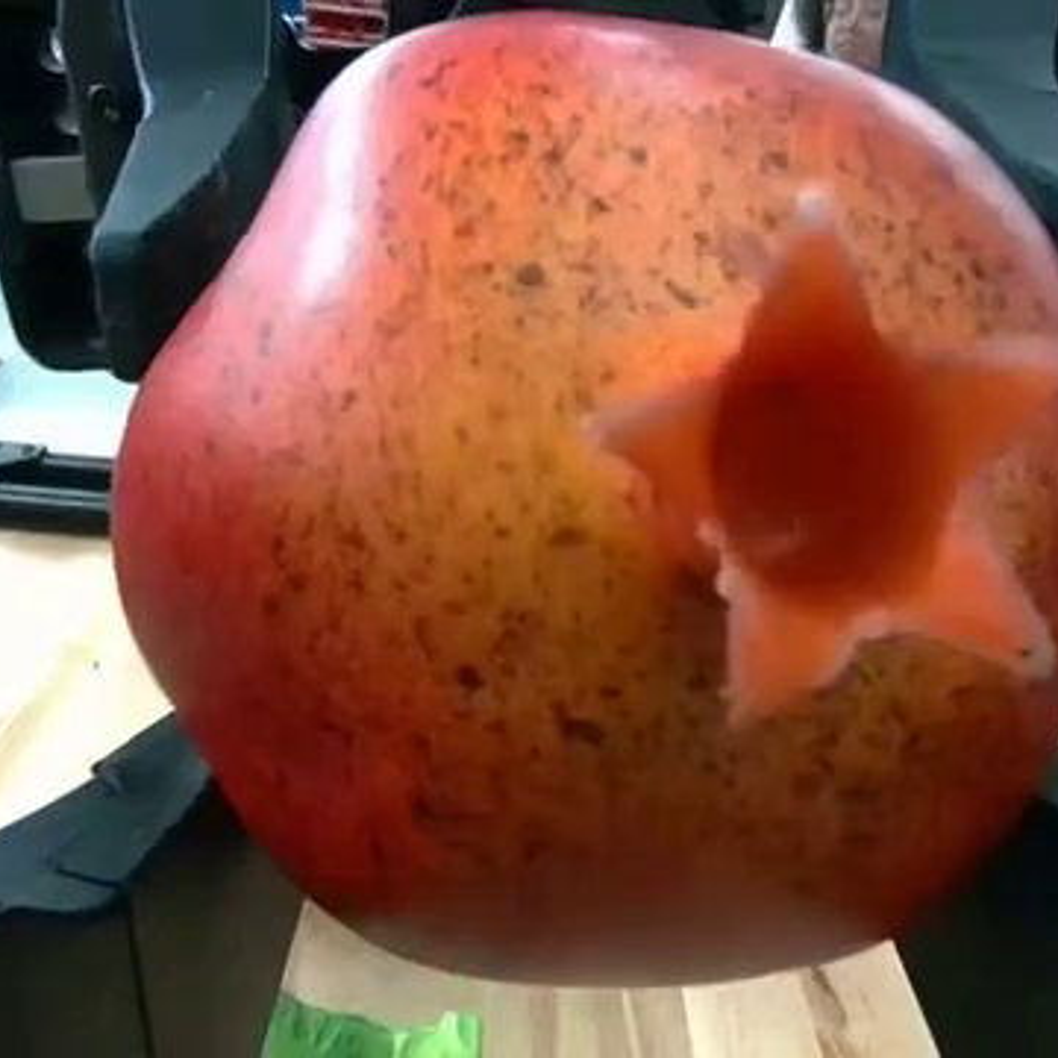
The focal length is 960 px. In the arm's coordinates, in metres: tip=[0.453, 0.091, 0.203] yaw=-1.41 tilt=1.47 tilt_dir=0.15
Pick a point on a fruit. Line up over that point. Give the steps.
Fruit: pixel (506, 559)
Where the gripper would land: below the picture
Error right in the picture ~ -0.014 m
Error up in the picture ~ -0.038 m (measured in the arm's xy plane; from this camera angle, the point appears above the landing spot)
Picture right, in the arm's axes = (cos(yaw), sin(yaw)) = (cos(-1.41), sin(-1.41)) = (0.160, -0.987)
Picture up, in the arm's axes = (-sin(yaw), cos(yaw)) = (0.987, 0.160)
Move = error right * picture right + error up * picture up = -0.014 * (0.160, -0.987) + (-0.038) * (0.987, 0.160) = (-0.040, 0.008) m
Goal = tip + move = (0.453, 0.091) + (-0.040, 0.008) = (0.413, 0.099) m
Length of the move = sqrt((-0.040)**2 + 0.008**2) = 0.041 m
Lined up to begin with (within 0.02 m)? 0.041 >= 0.02, so no
